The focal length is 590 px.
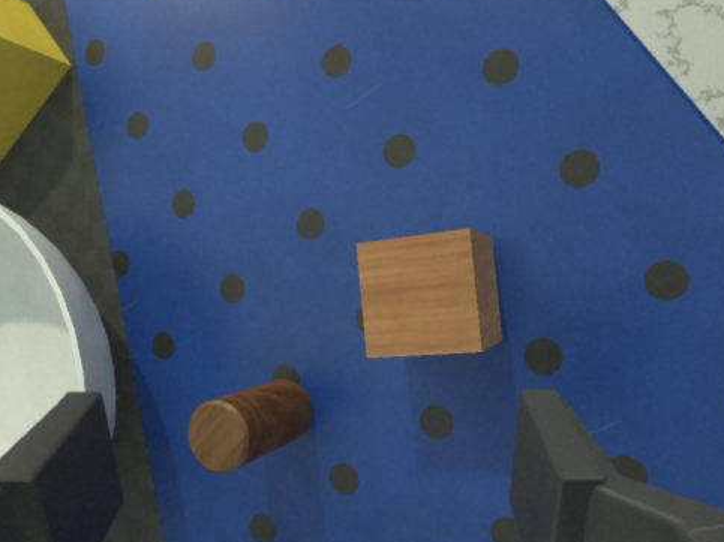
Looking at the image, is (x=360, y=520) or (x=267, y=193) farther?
(x=267, y=193)

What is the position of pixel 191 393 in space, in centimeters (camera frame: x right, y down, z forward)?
(-8.2, 5.8, 27.8)

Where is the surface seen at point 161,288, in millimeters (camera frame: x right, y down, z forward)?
(-98, 9, 286)

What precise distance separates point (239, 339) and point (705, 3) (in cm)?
104.7

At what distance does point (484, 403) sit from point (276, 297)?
101 mm

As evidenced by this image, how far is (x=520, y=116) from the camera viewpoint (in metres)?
0.22

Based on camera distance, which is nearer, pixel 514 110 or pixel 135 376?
pixel 514 110

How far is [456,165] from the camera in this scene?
0.23m

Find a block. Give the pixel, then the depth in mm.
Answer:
[429, 294], 193 mm

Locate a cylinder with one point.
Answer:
(248, 424)

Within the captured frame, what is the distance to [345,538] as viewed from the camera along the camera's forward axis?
9.69 inches

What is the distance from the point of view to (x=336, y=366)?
9.81 inches

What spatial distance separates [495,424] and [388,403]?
1.71 inches

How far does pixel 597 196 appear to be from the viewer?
0.692ft

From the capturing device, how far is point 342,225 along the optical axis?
9.81 inches

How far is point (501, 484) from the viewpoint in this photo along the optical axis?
0.22 m

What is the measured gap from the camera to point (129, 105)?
29.5 cm

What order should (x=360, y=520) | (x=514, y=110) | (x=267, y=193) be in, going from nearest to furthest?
(x=514, y=110), (x=360, y=520), (x=267, y=193)

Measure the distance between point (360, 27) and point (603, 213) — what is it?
0.408 ft
